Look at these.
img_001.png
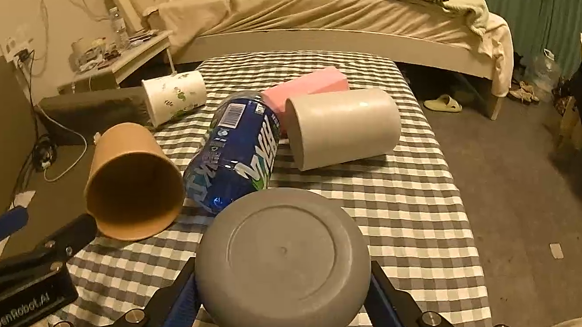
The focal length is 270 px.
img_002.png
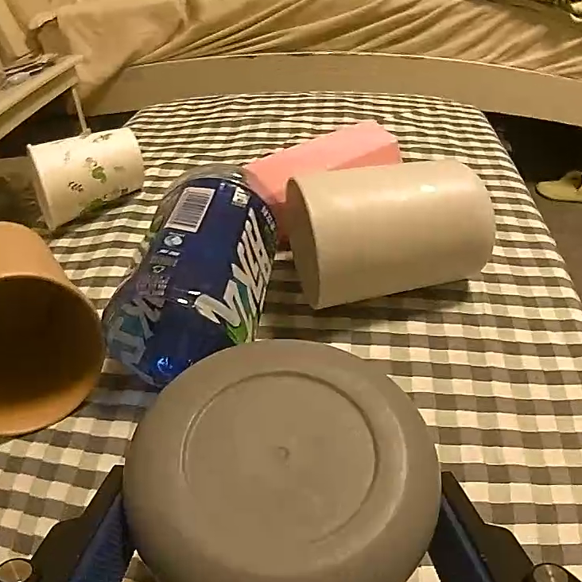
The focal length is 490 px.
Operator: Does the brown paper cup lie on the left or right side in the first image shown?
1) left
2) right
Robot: 1)
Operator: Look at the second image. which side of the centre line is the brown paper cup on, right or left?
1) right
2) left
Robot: 2)
